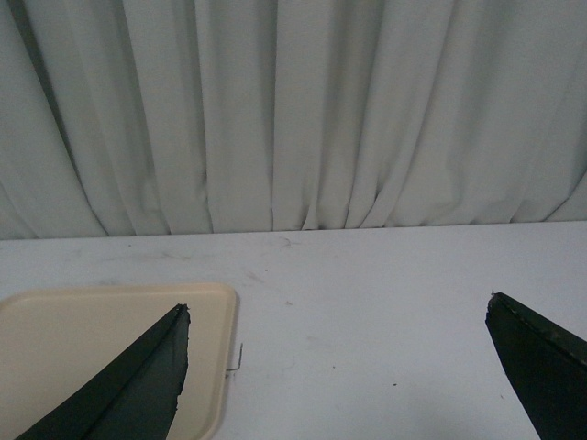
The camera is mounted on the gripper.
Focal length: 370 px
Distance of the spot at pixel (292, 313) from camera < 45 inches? yes
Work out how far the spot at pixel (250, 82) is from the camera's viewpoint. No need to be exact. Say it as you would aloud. eighteen inches
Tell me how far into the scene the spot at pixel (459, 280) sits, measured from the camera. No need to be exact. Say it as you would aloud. twenty inches
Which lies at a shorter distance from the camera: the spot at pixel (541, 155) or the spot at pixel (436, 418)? the spot at pixel (436, 418)
